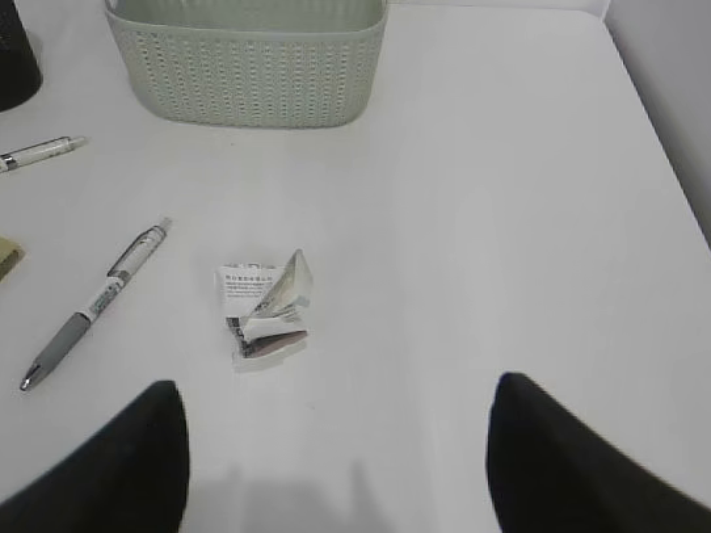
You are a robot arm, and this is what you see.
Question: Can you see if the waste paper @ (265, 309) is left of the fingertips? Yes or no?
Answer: yes

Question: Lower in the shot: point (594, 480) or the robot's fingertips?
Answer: point (594, 480)

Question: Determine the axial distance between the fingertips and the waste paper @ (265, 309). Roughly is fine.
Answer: about 26 cm

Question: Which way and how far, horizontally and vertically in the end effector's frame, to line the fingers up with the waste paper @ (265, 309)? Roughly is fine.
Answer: 4 cm left / 10 cm down

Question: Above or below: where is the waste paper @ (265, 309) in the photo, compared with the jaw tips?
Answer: above

